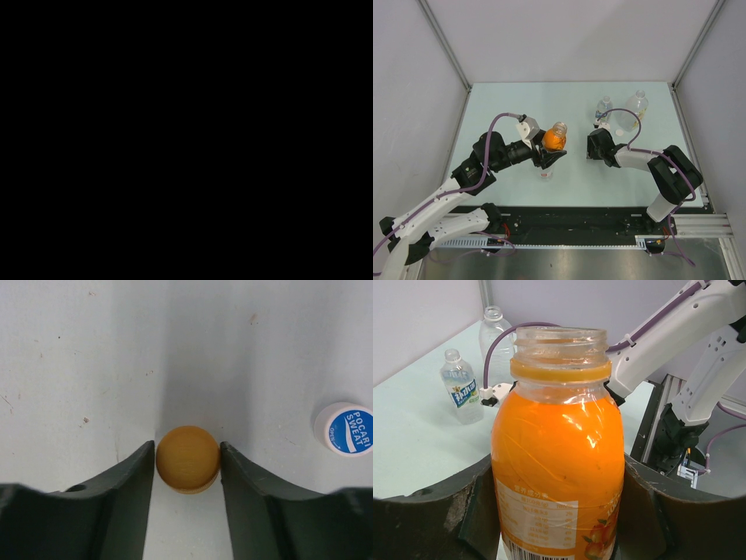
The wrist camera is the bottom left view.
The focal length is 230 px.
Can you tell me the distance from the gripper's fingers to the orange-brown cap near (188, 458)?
~1.9cm
